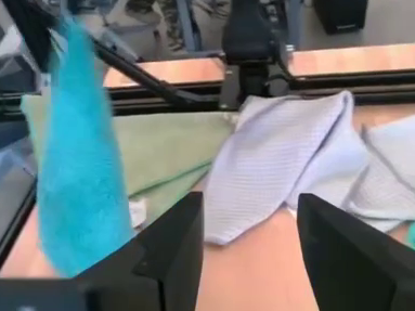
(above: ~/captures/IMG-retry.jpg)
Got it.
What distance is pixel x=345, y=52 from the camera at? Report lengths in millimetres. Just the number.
736
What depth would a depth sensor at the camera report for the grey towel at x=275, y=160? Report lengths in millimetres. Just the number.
511
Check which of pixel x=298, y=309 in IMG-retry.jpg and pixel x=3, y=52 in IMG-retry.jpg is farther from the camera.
pixel x=3, y=52 in IMG-retry.jpg
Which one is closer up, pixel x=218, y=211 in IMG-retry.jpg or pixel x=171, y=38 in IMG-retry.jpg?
pixel x=218, y=211 in IMG-retry.jpg
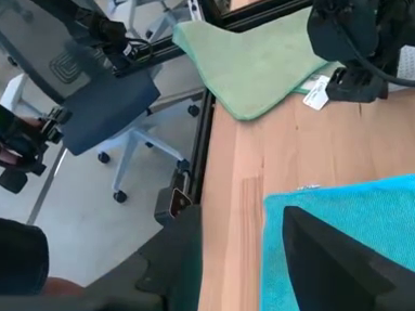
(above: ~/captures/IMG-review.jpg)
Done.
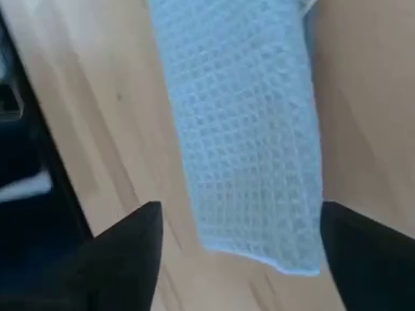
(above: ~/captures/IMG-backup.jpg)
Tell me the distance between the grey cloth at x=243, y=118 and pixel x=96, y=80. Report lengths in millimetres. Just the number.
170
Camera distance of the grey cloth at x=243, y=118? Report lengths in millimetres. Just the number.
188
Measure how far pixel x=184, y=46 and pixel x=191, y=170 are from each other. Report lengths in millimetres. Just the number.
76
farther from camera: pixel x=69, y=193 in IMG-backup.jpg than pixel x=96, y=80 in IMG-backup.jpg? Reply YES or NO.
YES
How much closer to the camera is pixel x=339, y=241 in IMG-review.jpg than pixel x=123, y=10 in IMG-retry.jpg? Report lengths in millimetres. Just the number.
2383
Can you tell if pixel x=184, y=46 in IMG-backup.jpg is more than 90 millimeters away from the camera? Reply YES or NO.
YES
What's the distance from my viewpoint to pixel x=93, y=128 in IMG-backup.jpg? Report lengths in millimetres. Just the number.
323
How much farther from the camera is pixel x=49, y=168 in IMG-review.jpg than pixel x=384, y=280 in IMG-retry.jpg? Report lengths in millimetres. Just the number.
2505
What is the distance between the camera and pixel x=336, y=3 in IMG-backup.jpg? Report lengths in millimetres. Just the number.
175
